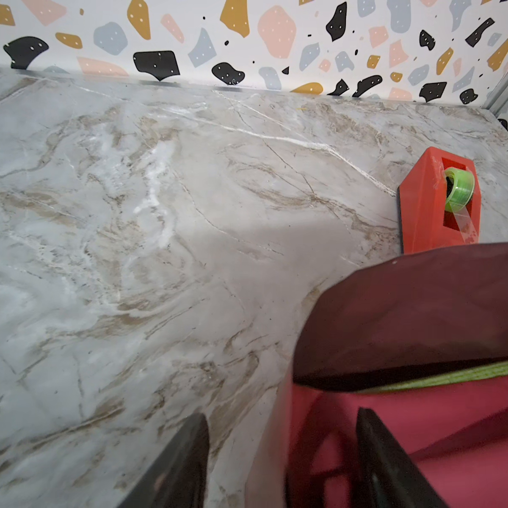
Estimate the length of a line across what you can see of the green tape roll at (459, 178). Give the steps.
Real span ≈ 3.9 cm
Edge pixels: (459, 169), (459, 210)
Span in the image = 210 - 169 = 41 px
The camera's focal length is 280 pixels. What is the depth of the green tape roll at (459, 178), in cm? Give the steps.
Distance from the camera = focal length × real span / span in the image = 280 × 3.9 / 41 = 26.6 cm
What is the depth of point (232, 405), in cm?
21.1
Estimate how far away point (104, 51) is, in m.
0.376
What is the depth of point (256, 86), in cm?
46.3
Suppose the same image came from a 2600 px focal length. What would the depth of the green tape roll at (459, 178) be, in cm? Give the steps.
Distance from the camera = focal length × real span / span in the image = 2600 × 3.9 / 41 = 247.3 cm
